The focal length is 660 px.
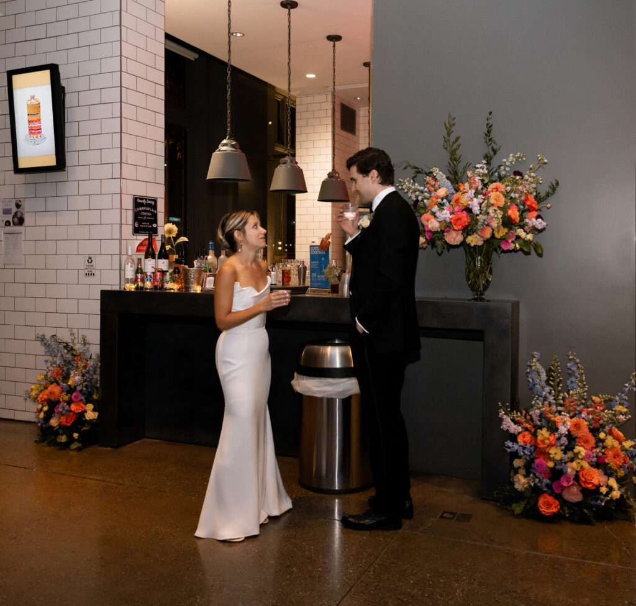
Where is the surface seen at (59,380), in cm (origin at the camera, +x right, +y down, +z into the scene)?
(-186, 56, 476)

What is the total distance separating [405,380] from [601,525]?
1368 millimetres

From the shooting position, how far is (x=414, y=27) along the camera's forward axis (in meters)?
4.00

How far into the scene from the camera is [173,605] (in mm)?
2391

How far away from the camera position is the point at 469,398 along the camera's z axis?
3.92 meters

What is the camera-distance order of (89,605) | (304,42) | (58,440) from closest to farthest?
(89,605)
(58,440)
(304,42)

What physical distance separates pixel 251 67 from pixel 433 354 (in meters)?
6.27

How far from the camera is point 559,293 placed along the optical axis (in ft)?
12.1

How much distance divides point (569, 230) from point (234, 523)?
2.35 m

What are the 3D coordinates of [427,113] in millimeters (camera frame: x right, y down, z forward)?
(659, -1137, 3977)

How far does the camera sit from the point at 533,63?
12.2ft

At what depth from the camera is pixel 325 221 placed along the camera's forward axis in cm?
974

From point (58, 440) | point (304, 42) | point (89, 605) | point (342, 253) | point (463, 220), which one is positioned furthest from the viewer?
point (342, 253)

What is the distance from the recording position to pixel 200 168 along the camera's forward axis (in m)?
8.70

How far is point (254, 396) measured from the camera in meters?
3.05

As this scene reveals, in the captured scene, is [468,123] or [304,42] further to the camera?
[304,42]

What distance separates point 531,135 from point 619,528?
82.9 inches

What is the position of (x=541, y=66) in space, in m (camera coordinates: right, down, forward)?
(1.25, -1.32, 3.69)

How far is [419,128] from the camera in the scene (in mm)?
3990

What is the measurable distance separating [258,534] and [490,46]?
2941 millimetres

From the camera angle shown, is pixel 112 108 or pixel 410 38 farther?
pixel 112 108

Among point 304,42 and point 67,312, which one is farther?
point 304,42

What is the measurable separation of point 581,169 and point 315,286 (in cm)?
170
